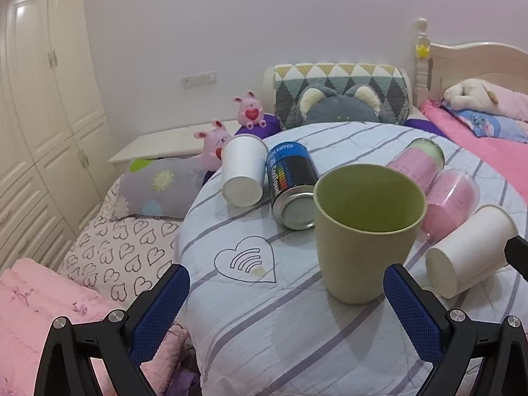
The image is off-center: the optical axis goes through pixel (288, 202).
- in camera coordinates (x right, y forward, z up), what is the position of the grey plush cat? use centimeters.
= 15.2, 95.1, 40.2
